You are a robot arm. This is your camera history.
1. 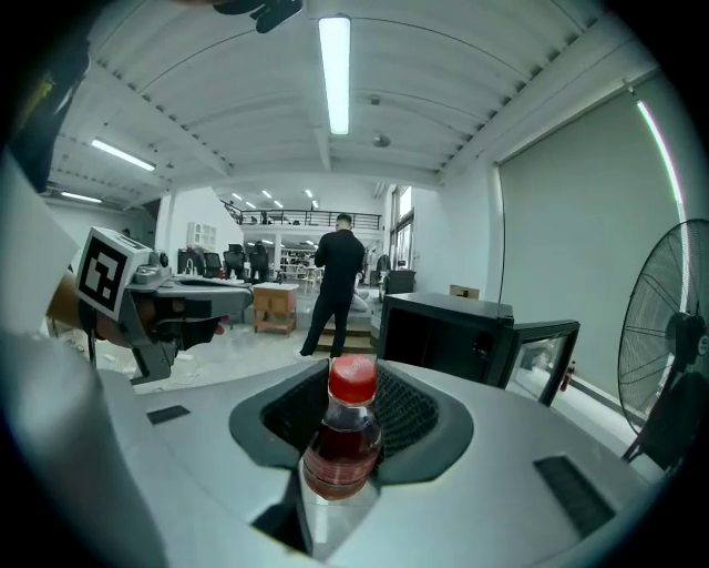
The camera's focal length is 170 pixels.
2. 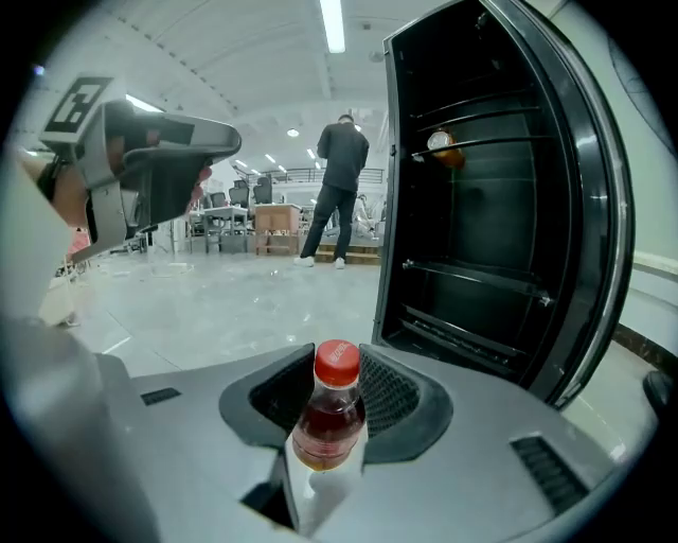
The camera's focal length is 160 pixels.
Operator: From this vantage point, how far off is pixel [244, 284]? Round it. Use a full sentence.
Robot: The z-distance from the camera to pixel [244, 284] is 1.0 meters.
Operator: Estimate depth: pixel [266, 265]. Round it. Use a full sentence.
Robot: Pixel [266, 265] lies at roughly 1.6 meters from the camera.
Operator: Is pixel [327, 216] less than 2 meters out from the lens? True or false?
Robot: true
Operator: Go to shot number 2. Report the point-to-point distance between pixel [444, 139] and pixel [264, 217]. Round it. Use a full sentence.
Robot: Pixel [264, 217] lies at a distance from pixel [444, 139] of about 2.4 meters.
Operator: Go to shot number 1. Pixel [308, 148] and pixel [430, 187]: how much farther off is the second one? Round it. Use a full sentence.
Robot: With pixel [308, 148] set to zero depth, pixel [430, 187] sits at 0.5 meters.
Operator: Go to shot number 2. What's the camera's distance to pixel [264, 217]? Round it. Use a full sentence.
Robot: As far as I can tell, pixel [264, 217] is 2.2 meters from the camera.
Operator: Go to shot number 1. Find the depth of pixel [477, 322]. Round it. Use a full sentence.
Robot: From the lens, pixel [477, 322] is about 0.3 meters away.
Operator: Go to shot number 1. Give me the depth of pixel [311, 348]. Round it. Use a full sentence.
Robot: The camera depth at pixel [311, 348] is 1.8 meters.
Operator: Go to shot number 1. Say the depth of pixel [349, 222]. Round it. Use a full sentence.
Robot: From where the picture was taken, pixel [349, 222] is about 1.8 meters away.
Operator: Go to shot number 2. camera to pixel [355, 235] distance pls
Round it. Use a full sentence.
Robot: The distance between the camera and pixel [355, 235] comes out to 2.9 meters.
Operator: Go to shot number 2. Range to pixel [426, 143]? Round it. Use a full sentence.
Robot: The distance from the camera to pixel [426, 143] is 0.3 meters.
